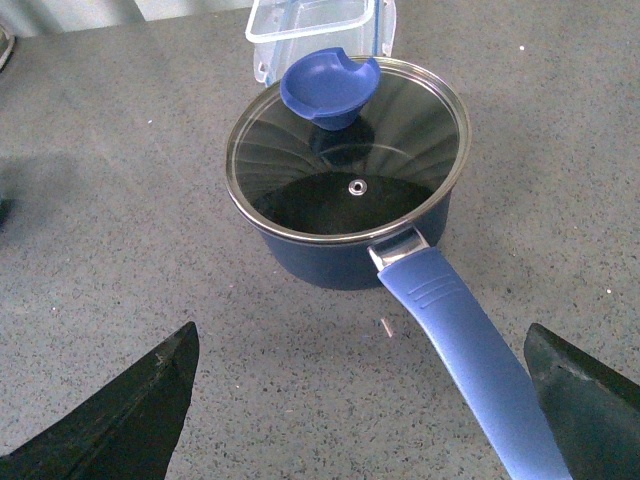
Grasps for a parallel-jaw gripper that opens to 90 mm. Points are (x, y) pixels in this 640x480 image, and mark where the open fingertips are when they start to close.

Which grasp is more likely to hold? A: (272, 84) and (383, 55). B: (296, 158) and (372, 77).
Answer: B

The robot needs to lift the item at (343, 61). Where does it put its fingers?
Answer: [[275, 129], [399, 102]]

